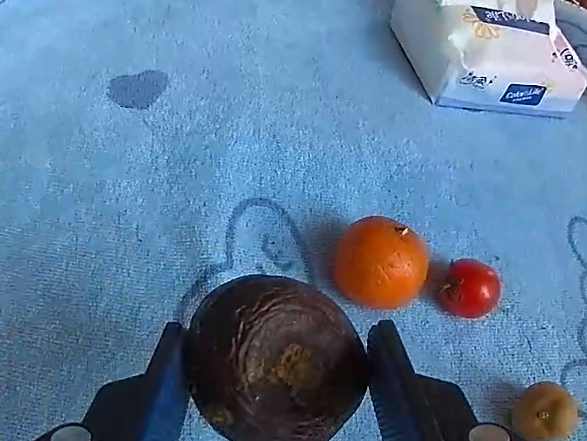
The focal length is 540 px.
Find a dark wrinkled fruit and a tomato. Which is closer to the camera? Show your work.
Dark wrinkled fruit: at (277, 361), depth ≈ 10.5 cm
Tomato: at (471, 286), depth ≈ 21.8 cm
Compare the depths: 10.5 < 21.8
Closer: dark wrinkled fruit
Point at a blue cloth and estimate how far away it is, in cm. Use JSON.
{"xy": [14, 111], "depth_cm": 24.0}
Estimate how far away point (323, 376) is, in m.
0.11
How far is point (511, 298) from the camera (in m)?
0.24
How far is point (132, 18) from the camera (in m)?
0.31
